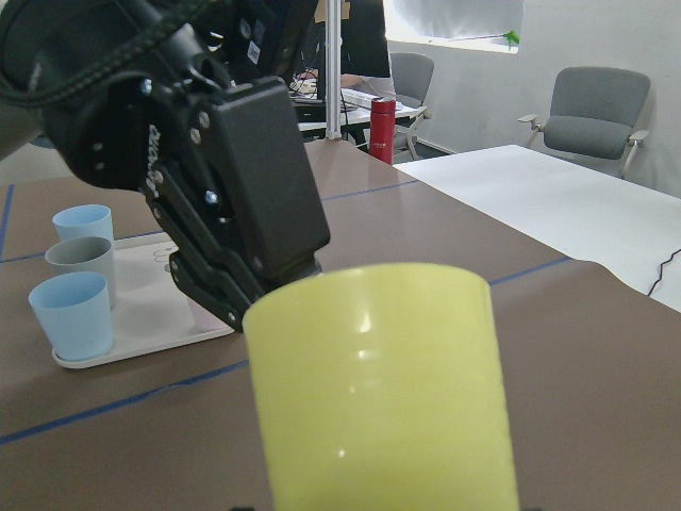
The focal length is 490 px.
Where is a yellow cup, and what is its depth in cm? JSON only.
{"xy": [377, 367], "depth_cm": 11.2}
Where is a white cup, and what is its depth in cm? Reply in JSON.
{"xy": [79, 254], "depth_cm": 63.6}
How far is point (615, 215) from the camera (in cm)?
117.6
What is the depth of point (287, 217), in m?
0.179
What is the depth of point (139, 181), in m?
0.223
